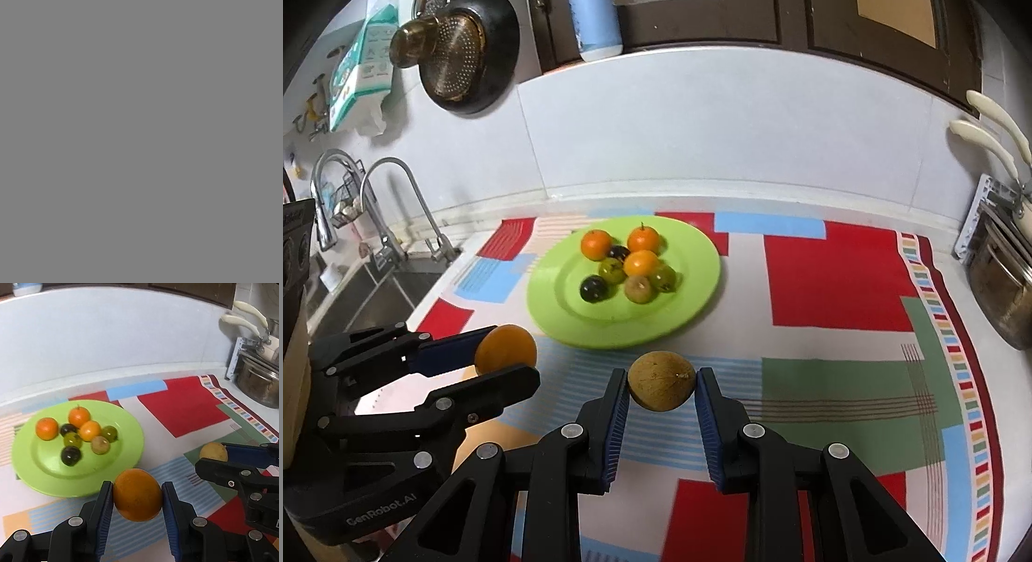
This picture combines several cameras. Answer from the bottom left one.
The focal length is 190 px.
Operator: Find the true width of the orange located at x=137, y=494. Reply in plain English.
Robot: 3.0 centimetres wide.
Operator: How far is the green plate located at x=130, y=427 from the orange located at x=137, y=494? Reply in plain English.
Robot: Just about 22.2 centimetres.
